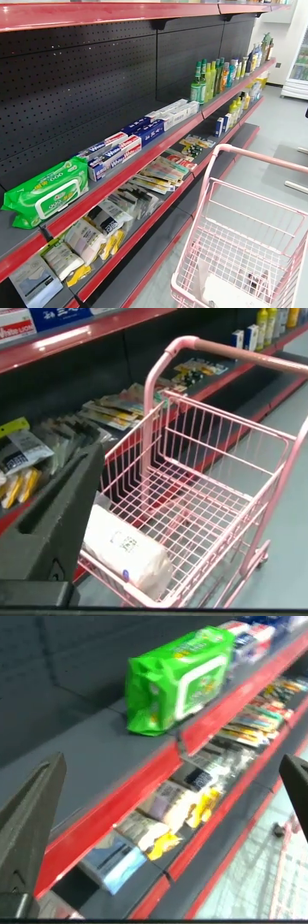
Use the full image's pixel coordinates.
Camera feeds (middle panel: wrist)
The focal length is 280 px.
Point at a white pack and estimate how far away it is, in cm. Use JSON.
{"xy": [123, 552], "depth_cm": 44.9}
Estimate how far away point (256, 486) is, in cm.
158.8
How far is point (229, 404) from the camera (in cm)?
176.3
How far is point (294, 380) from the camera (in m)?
2.027
